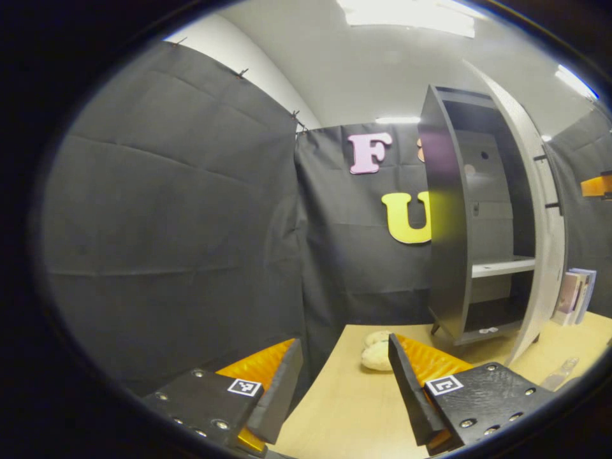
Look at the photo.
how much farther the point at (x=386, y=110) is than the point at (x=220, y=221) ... 1613 mm
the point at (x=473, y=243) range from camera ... 579 mm
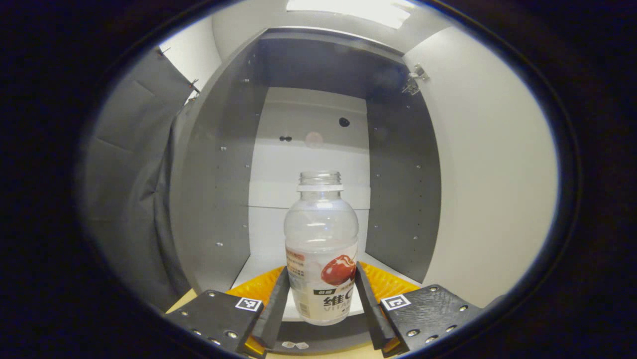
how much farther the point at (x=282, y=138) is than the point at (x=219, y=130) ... 273 mm
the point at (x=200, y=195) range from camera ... 155 mm
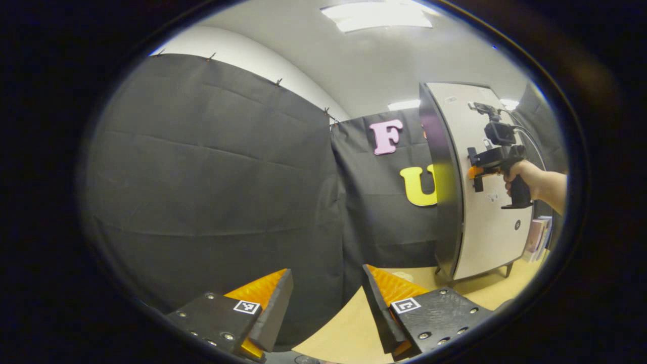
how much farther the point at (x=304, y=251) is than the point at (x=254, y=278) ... 294 mm
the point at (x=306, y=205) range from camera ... 991 mm
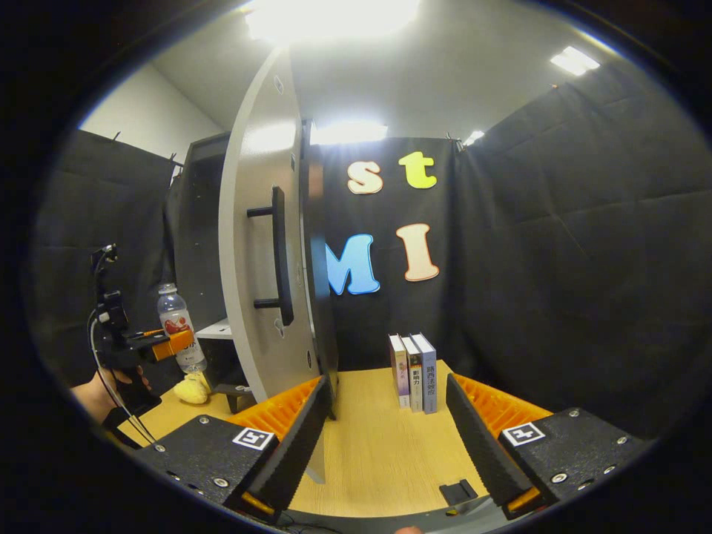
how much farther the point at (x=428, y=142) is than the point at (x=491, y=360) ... 308 mm
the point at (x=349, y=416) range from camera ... 510 mm
